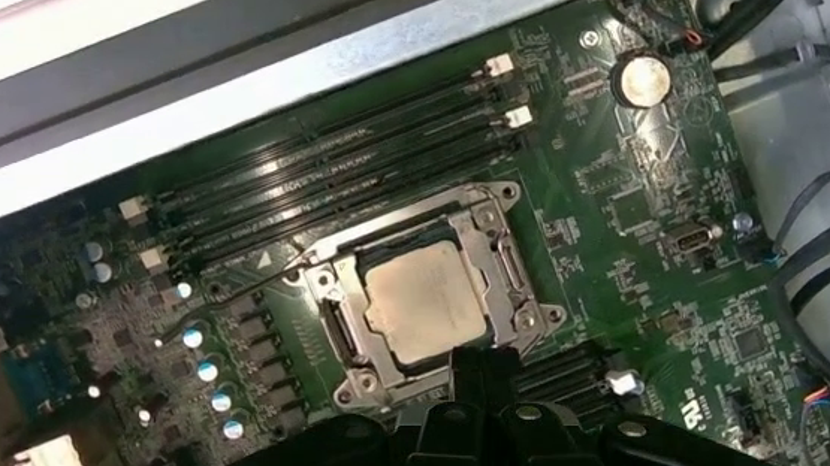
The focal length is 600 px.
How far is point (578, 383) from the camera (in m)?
0.250
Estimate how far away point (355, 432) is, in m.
0.109
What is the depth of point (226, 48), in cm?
8.8
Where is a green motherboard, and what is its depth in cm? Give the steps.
Pixel: (156, 296)
Edges: (101, 425), (756, 215)
Apparent size = √((756 - 101)² + (425 - 215)²) = 688 px
Real size ≈ 28.9 cm
Distance = focal length · real size / apparent size = 600 · 28.9 / 688 = 25.2 cm
